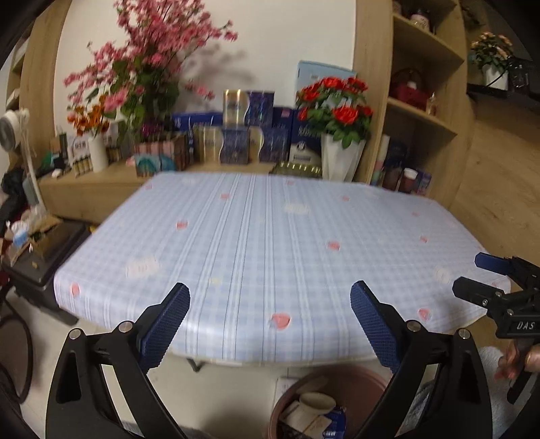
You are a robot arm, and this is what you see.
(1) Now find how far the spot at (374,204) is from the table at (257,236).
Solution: 41.0 centimeters
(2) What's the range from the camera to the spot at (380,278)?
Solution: 33.3 centimeters
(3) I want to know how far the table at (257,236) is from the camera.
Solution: 41.2 centimeters
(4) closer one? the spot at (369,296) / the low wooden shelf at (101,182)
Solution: The spot at (369,296)
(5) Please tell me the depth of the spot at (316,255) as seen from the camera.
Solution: 37.8 centimeters
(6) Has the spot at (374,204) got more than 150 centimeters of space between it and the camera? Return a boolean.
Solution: False
